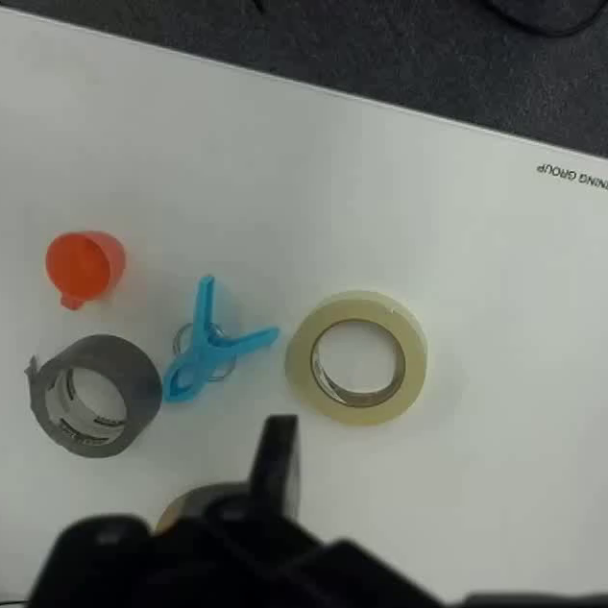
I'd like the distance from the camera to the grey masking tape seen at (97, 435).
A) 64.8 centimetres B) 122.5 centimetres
A
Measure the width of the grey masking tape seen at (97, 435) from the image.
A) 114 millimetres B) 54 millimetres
A
